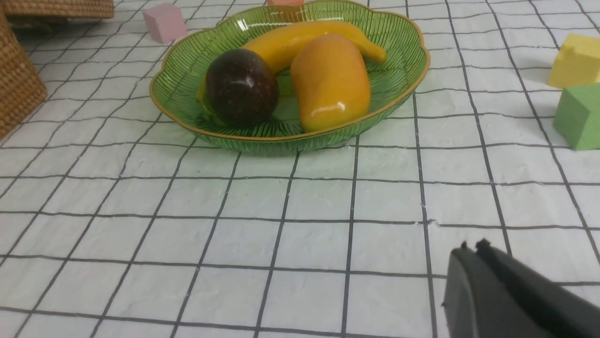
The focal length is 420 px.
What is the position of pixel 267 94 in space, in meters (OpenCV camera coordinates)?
(-0.035, -0.068, 0.352)

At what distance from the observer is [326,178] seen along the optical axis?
1.053 ft

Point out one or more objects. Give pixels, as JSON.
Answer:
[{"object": "plate", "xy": [403, 89]}]

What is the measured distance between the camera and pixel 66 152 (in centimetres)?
38.3

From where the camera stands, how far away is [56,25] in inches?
24.50

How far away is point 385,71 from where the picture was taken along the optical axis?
0.42 meters

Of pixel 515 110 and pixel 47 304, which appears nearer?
pixel 47 304

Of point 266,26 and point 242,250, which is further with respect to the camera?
point 266,26

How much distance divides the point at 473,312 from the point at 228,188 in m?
0.26

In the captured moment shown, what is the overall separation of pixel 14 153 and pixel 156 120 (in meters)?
0.13

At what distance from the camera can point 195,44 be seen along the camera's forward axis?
447 millimetres

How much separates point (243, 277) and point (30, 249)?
0.531 feet

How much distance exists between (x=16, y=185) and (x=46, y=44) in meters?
0.31

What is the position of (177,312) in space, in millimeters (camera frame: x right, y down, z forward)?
(-78, 80, 253)

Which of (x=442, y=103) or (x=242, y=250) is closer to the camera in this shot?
(x=242, y=250)

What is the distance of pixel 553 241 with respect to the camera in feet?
0.85

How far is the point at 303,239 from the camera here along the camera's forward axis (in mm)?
281

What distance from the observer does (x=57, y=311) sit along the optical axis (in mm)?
263
